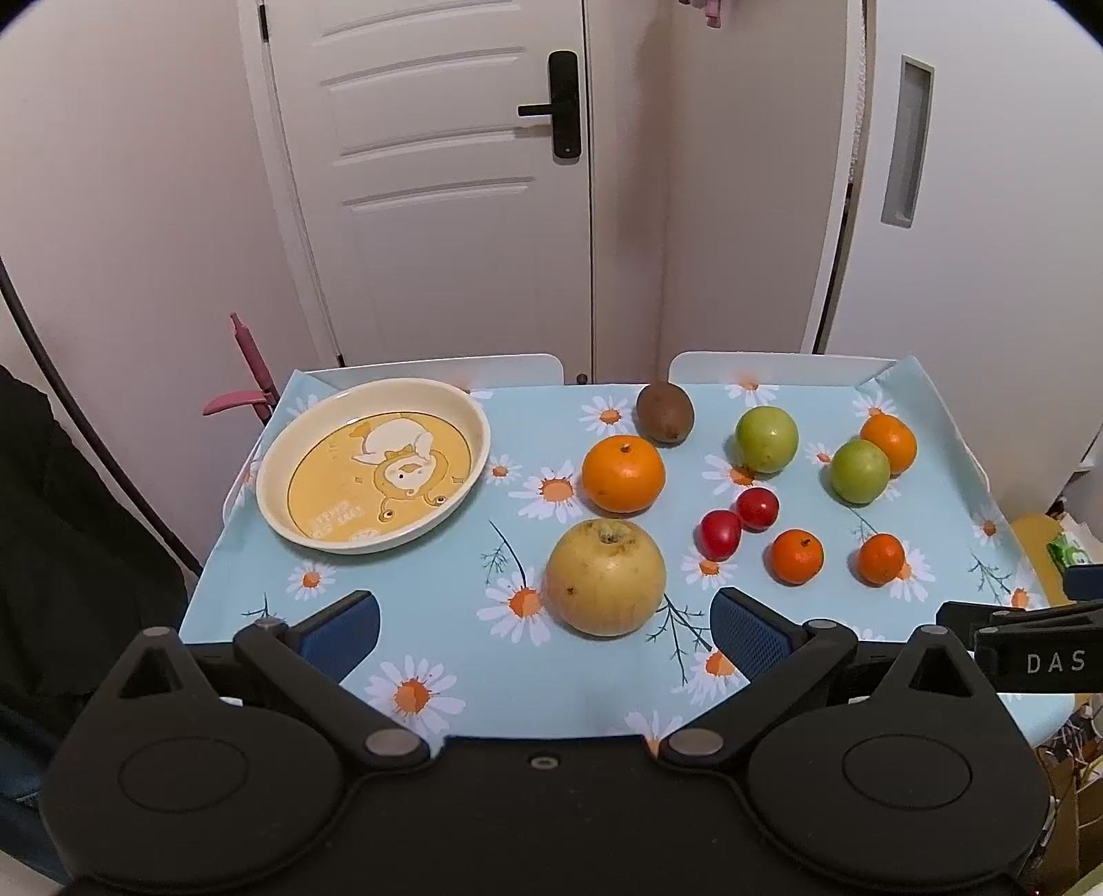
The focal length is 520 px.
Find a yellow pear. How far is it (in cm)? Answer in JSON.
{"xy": [605, 577], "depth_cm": 28.4}
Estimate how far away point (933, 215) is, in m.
0.406
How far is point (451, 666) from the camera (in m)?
0.305
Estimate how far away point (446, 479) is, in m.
0.414
